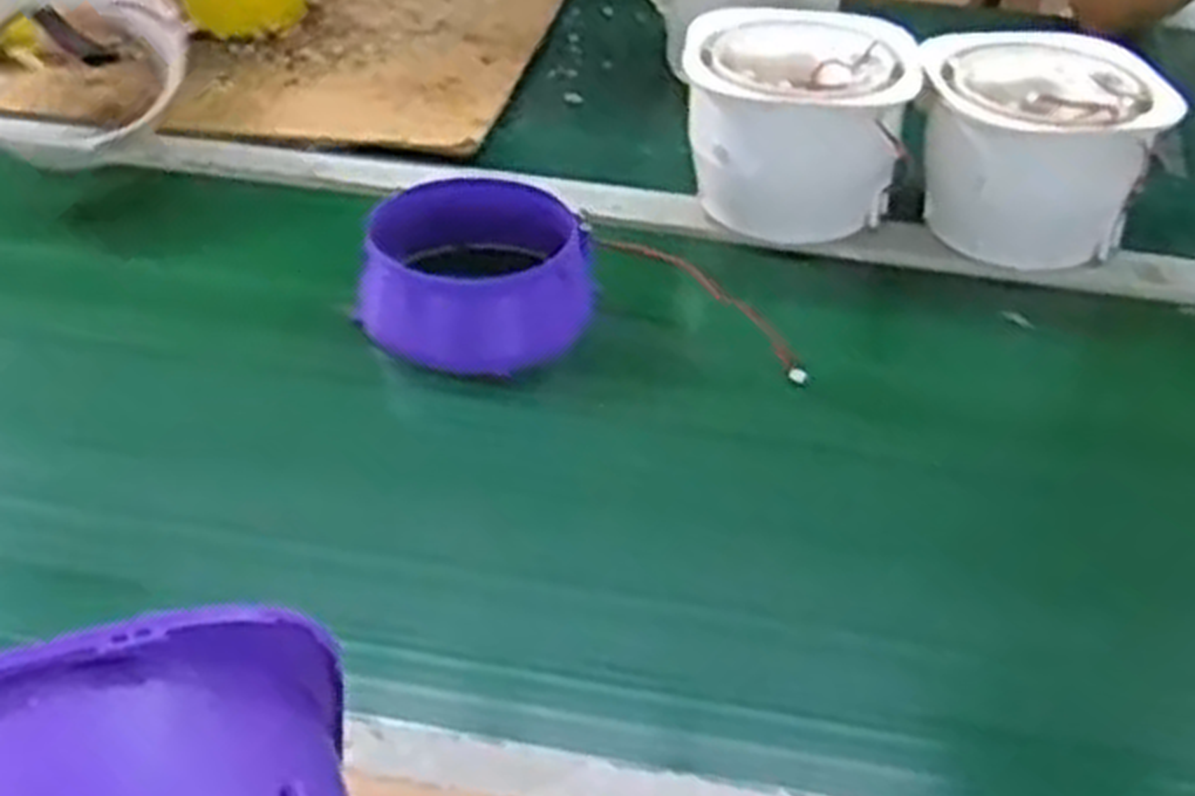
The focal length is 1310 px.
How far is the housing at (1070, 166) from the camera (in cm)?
80.7
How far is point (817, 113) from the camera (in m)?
0.748
